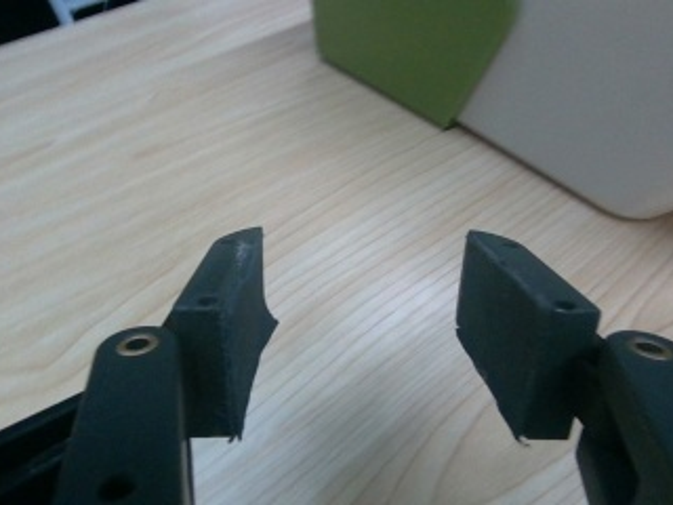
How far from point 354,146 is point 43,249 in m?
0.159

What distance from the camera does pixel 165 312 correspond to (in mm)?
177

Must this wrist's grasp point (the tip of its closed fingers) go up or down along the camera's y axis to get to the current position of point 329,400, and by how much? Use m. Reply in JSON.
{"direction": "down", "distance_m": 0.041}

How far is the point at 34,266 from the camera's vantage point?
201mm

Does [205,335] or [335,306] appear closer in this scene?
[205,335]

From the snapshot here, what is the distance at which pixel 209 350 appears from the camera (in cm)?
7.5

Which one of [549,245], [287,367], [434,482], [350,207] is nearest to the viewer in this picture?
[434,482]

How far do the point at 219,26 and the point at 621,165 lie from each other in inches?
12.40

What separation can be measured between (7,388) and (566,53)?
238mm

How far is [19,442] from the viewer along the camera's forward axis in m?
0.062

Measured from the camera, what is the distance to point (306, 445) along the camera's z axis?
0.139 meters

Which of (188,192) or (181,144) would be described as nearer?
(188,192)

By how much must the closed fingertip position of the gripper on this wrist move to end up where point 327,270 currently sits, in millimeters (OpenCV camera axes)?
(-10, 0, 71)

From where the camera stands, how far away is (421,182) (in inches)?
8.49

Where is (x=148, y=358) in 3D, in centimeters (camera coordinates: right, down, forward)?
(-2.8, 1.6, 6.6)

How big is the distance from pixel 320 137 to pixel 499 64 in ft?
0.311

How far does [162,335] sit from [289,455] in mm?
83

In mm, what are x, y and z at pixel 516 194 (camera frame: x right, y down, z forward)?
(79, -26, 204)

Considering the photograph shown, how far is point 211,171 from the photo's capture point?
23.5 centimetres

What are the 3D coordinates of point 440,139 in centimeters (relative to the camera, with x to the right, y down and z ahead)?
(5.3, -5.8, 23.5)

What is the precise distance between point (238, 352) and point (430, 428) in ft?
0.271

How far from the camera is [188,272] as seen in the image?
7.50 inches

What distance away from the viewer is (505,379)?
0.086m

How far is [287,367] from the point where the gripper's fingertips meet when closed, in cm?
5.9

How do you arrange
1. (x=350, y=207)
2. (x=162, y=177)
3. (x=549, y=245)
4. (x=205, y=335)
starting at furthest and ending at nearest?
(x=162, y=177), (x=350, y=207), (x=549, y=245), (x=205, y=335)

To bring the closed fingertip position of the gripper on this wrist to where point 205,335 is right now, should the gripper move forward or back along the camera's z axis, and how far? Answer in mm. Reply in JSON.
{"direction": "back", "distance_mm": 39}

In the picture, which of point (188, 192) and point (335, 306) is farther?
point (188, 192)
